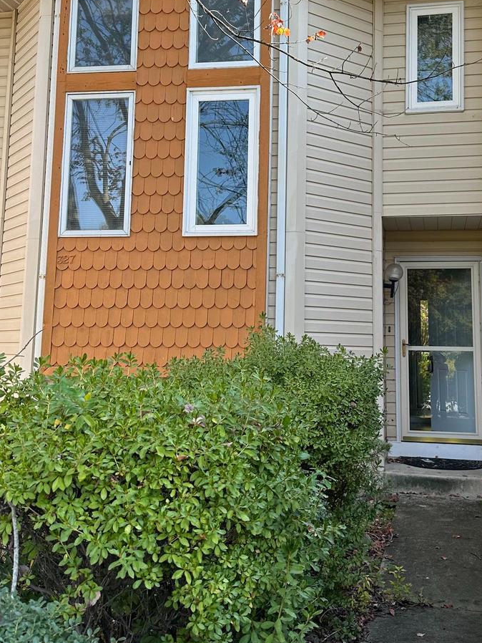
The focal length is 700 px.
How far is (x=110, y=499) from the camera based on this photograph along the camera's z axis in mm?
2423

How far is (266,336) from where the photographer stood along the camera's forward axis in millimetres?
5807

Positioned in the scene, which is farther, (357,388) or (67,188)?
(67,188)

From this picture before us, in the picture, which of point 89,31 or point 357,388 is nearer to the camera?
point 357,388

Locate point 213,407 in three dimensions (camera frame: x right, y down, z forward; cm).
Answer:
(-9, 30, 259)

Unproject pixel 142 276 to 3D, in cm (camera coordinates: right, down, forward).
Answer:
(-103, -49, 758)

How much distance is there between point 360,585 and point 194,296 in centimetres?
351

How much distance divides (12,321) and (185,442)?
21.5 ft

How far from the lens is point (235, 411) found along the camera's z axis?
8.64 feet

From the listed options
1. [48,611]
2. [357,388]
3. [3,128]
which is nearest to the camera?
[48,611]

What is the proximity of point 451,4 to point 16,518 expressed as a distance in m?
7.34

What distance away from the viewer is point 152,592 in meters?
2.69

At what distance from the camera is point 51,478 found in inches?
95.2

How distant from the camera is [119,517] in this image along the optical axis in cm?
235

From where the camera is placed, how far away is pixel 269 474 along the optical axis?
2.63 metres

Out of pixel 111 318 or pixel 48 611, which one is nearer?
pixel 48 611

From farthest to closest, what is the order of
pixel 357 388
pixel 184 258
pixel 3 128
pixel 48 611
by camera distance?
pixel 3 128 → pixel 184 258 → pixel 357 388 → pixel 48 611

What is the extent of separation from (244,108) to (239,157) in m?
0.54

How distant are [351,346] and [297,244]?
130 centimetres

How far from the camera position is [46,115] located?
26.2 ft

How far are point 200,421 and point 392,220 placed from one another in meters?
6.00

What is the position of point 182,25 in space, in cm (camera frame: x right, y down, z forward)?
(-65, -325, 752)

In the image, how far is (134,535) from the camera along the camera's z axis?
236cm
